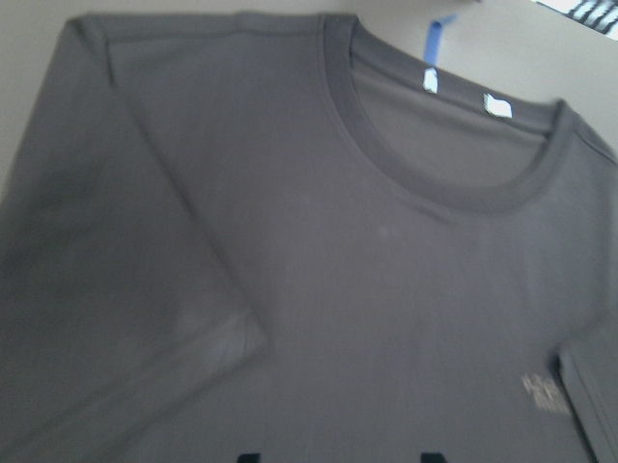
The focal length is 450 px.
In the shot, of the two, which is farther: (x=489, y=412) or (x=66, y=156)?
(x=489, y=412)

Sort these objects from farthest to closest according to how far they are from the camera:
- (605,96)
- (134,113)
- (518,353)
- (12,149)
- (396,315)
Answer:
(605,96), (518,353), (396,315), (134,113), (12,149)

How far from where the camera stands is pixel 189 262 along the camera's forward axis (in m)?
0.23

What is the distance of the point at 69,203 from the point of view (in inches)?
8.69

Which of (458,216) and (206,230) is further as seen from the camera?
(458,216)

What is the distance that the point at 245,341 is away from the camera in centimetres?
23.3

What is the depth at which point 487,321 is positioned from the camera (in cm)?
28.1

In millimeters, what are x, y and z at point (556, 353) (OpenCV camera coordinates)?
(161, 78, 292)

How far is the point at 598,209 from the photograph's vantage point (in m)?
0.33

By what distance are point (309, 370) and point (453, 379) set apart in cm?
9.0

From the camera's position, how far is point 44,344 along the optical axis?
0.673 feet

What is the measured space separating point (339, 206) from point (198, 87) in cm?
10.5

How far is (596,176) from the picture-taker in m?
0.33

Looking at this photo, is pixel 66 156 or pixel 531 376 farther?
pixel 531 376

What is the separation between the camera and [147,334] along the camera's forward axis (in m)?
0.22

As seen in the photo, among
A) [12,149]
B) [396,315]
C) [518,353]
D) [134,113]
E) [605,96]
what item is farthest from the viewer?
[605,96]

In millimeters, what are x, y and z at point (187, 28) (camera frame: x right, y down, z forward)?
(-70, -119, 259)

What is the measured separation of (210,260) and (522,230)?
208mm

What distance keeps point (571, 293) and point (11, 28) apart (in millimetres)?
370

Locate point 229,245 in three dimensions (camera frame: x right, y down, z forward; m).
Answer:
(-0.043, 0.006, 0.241)

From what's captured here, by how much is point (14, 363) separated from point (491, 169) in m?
0.30

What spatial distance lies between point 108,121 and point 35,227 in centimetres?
6.5

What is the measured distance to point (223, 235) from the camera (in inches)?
9.49
